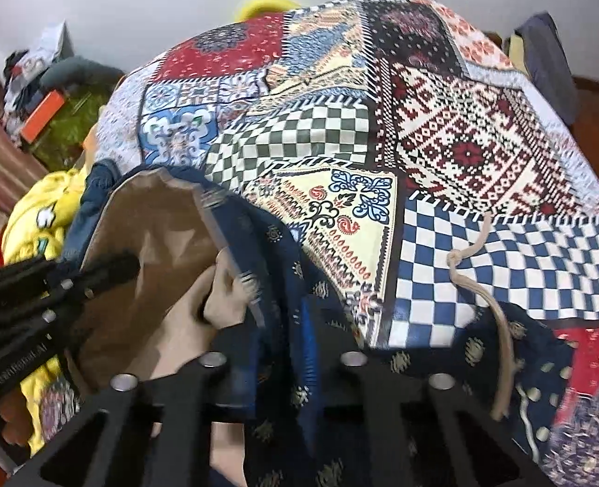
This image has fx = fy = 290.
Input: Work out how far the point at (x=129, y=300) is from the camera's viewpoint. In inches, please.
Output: 6.2
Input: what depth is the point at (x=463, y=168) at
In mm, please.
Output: 246
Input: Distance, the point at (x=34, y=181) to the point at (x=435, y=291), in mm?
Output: 1898
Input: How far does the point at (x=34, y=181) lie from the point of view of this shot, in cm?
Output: 109.8
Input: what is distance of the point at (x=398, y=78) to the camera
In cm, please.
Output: 28.3
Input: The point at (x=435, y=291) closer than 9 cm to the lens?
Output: no
